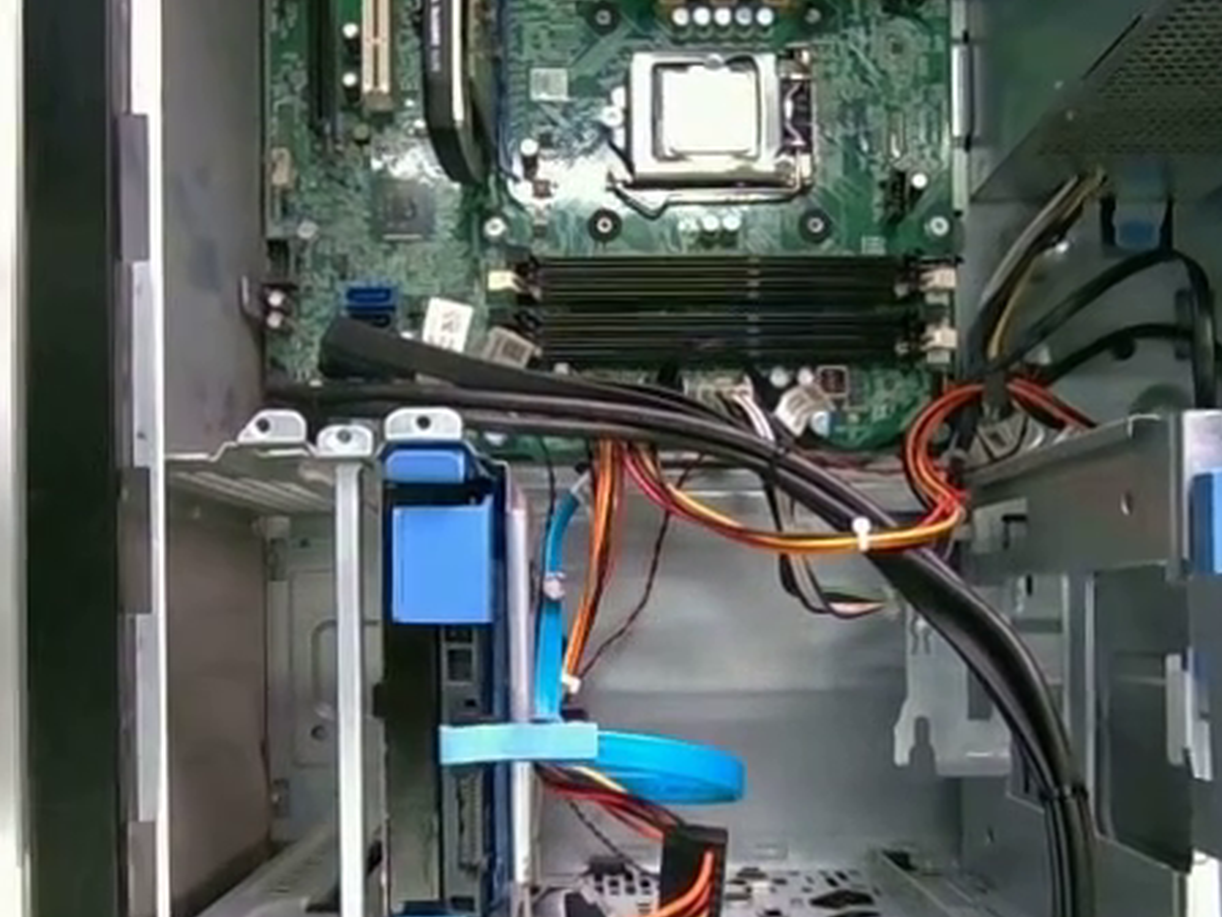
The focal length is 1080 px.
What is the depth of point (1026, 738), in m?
0.27
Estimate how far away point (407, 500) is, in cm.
24.3
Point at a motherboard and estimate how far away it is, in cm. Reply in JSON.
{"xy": [639, 165], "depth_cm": 37.6}
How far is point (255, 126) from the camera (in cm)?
37.5
